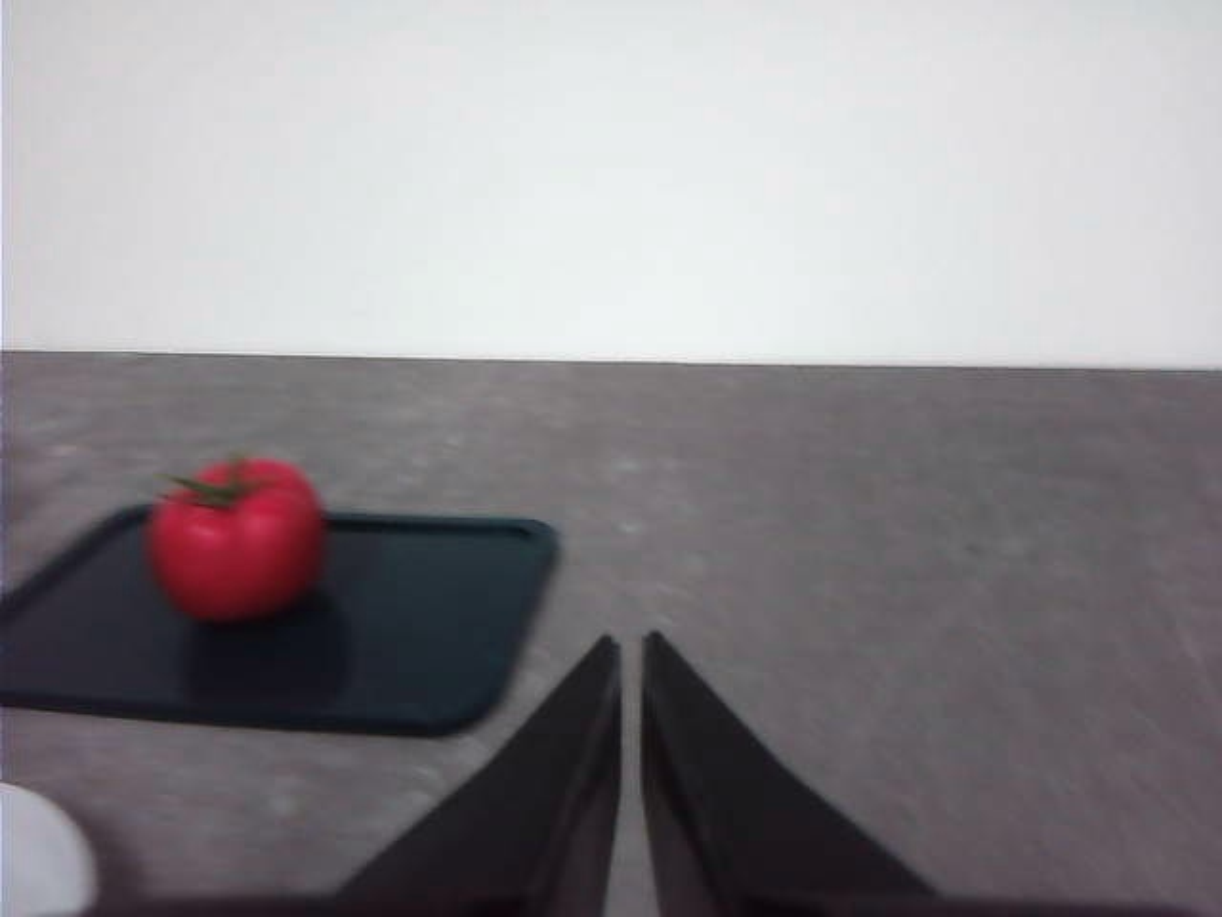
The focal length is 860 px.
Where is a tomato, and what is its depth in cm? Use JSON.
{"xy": [235, 535], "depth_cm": 38.5}
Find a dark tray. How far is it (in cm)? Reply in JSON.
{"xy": [409, 631], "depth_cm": 40.7}
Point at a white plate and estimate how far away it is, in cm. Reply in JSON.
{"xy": [48, 874], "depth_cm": 28.7}
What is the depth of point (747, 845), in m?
0.07
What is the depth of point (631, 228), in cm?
69.9
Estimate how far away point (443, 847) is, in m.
0.07
